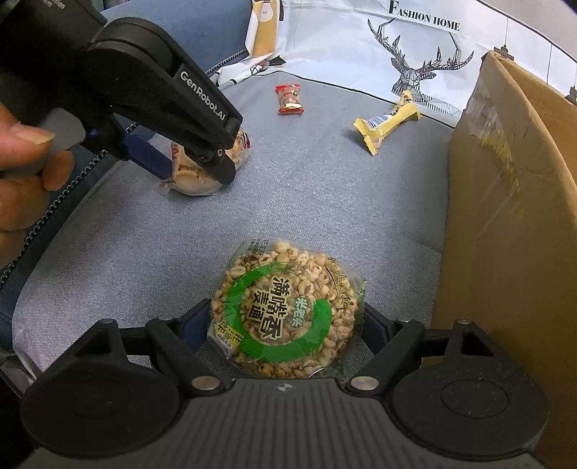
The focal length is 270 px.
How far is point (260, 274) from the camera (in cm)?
11.5
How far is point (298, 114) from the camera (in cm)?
28.4
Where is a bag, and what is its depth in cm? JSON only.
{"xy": [287, 308], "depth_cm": 10.8}
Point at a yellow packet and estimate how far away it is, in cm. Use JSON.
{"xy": [375, 129], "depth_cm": 24.1}
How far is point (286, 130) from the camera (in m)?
0.267
